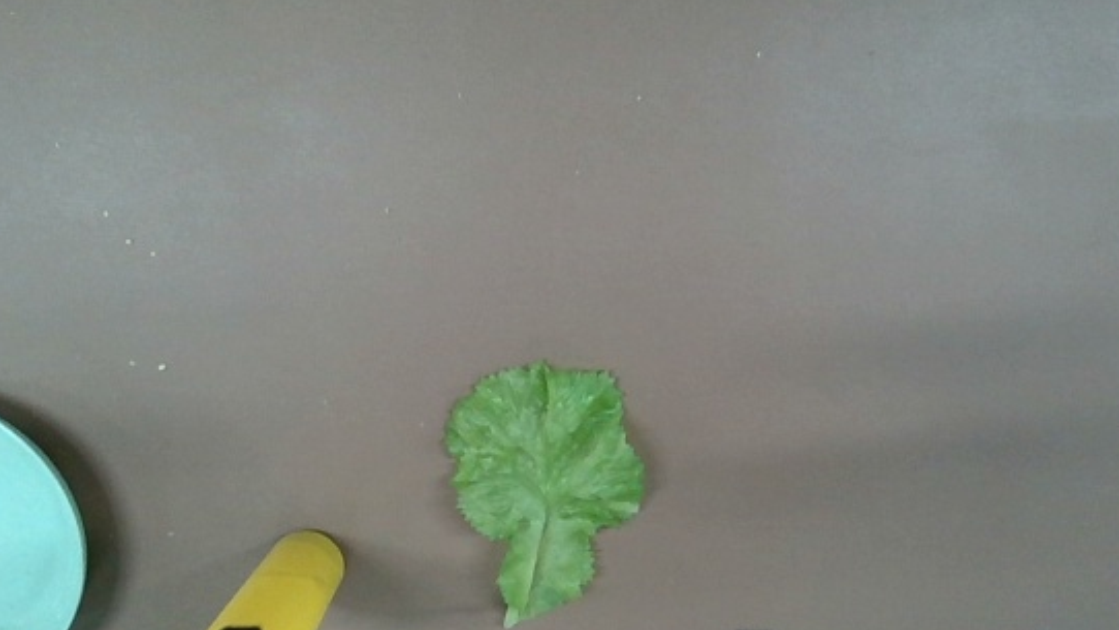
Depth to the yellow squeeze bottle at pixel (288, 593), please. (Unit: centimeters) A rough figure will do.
The yellow squeeze bottle at pixel (288, 593) sits about 43cm away.
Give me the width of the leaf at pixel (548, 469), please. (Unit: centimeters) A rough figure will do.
Approximately 11cm.
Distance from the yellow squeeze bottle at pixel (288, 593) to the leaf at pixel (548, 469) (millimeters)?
roughly 164mm
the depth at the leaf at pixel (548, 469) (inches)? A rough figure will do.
Approximately 19in.
